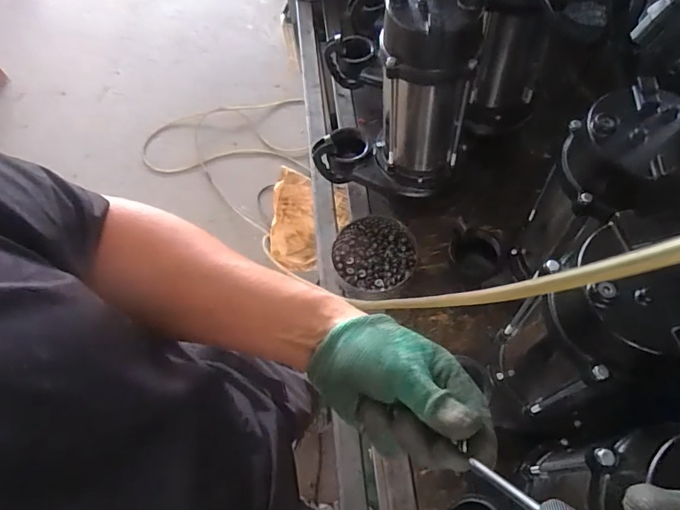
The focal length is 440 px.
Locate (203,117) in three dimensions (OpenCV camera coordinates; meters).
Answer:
(-0.611, -0.622, 2.063)

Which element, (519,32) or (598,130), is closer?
(598,130)

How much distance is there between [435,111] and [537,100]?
0.837 feet

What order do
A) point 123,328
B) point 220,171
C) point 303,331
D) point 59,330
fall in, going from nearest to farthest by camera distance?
point 59,330, point 123,328, point 303,331, point 220,171

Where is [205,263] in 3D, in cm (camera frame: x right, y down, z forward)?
(-10.9, 0.7, 37.2)

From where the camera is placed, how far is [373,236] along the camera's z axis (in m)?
0.723

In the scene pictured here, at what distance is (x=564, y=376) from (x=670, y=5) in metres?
0.337

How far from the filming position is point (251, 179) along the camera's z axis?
1.902m

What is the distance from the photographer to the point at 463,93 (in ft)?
1.800

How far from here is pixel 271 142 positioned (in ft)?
6.461

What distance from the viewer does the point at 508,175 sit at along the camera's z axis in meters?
0.881

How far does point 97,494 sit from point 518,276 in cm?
52.7

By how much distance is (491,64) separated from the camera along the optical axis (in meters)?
0.660

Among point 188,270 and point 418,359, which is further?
point 188,270

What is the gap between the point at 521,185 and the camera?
2.938ft

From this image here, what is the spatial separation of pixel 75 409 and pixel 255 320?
0.498ft

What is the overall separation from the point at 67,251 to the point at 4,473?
16.6cm

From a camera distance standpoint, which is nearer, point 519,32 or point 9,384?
point 9,384

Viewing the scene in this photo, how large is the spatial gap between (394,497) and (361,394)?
0.322 m

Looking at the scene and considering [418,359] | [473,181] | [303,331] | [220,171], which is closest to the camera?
[418,359]

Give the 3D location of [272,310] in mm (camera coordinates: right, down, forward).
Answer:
(-53, 44, 360)

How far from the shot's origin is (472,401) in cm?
29.9

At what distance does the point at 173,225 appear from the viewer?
0.388 metres
